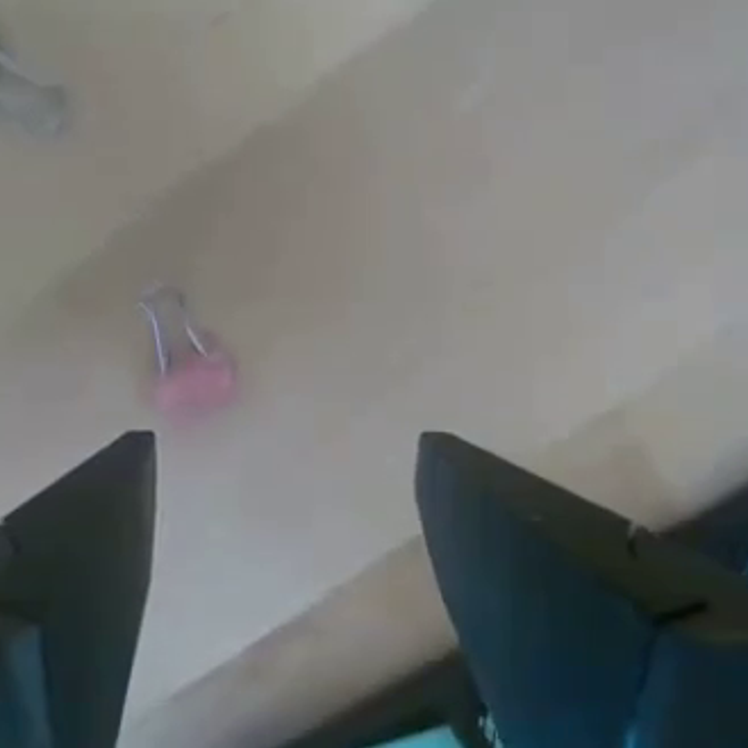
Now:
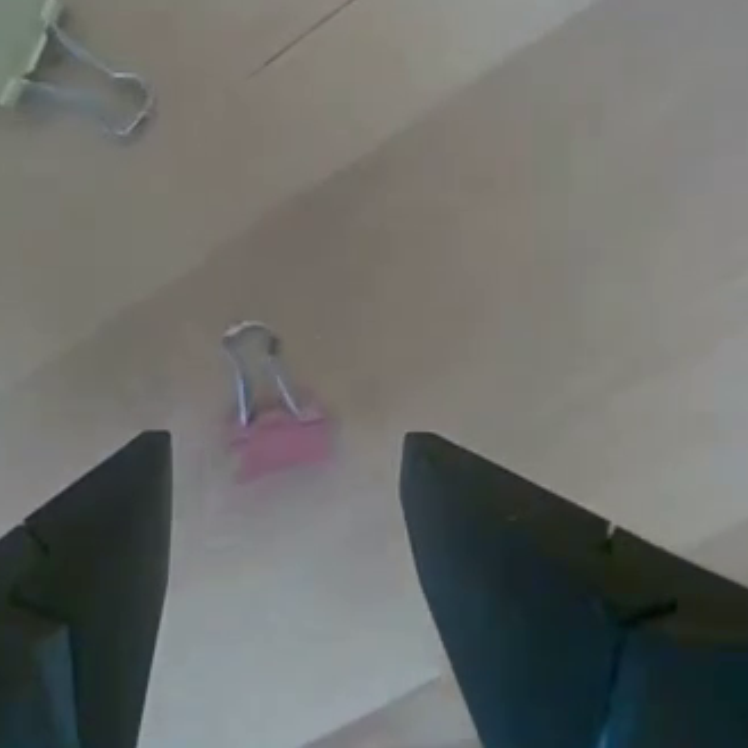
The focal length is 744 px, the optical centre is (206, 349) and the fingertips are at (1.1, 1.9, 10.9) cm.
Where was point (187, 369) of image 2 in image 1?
[111, 325]
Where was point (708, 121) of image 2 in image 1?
[526, 94]
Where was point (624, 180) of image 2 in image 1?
[462, 147]
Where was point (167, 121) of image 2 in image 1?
[84, 118]
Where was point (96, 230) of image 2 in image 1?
[30, 212]
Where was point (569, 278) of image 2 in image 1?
[423, 230]
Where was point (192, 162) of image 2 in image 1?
[106, 151]
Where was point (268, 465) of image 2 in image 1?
[186, 402]
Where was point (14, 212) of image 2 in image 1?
out of view
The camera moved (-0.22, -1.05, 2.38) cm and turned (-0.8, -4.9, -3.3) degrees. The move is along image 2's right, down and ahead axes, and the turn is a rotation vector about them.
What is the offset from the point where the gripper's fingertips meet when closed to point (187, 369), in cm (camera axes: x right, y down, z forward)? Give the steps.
Match in image 1: (111, 325)
Lens distortion: small
With the camera's turn undone = (111, 325) rotated by (0.8, 4.9, 3.3) degrees = (177, 311)
Parallax in y = 311 - 369 = -58 px
Pixels from centre = 311 - 349 = -38 px
Depth = (focal length * move down - pixels from centre * move ahead) / parallax = (744 * (-1.05) - (-38) * 2.38) / (-58) = (-781.2 - (-90.44)) / (-58) = -690.76 / (-58) = 11.9 cm
Right of the camera = (x - centre x) * depth / focal length = (187 - 206) * 11.9 / 744 = -0.3 cm
Down from the camera = (y - centre y) * depth / focal length = (369 - 349) * 11.9 / 744 = 0.3 cm
Offset = (right, down, depth) - fingertips = (-0.3, 0.3, 11.9) - (1.1, 1.9, 10.9) = (-1.4, -1.6, 1.0) cm
Would the fingertips close on that exact spot? maybe
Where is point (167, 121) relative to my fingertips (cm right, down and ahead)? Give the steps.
Match in image 1: (84, 118)
Lens distortion: small, but there's too little parallax to triangulate reliably
Depth by eye: about 10.0 cm
Right of the camera = (x - centre x) * depth / focal length = (167 - 206) * 10.0 / 744 = -0.5 cm
Down from the camera = (y - centre y) * depth / focal length = (121 - 349) * 10.0 / 744 = -3.1 cm
Offset = (right, down, depth) - fingertips = (-0.5, -3.1, 10.0) - (1.1, 1.9, 10.9) = (-1.6, -5.0, -0.9) cm
Would the fingertips close on that exact spot? no
